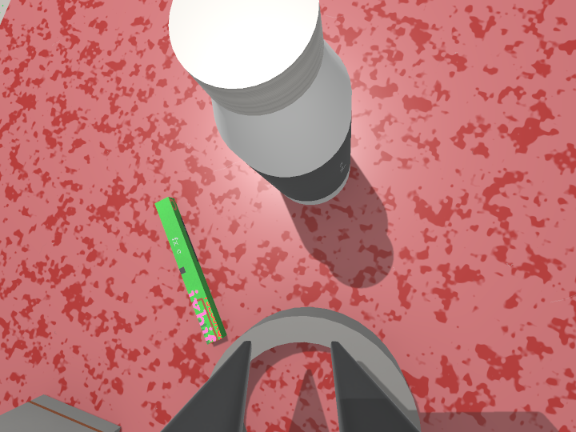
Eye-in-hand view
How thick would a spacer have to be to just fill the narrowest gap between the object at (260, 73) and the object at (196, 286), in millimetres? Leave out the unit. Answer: 59
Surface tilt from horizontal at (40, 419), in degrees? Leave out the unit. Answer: 90
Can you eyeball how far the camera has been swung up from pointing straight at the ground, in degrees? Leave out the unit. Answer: 12
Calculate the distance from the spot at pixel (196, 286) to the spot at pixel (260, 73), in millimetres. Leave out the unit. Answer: 144
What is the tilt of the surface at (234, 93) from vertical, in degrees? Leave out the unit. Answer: 0
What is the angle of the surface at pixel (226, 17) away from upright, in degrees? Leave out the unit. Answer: 90
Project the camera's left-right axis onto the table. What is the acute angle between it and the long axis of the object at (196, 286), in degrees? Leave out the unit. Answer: 66
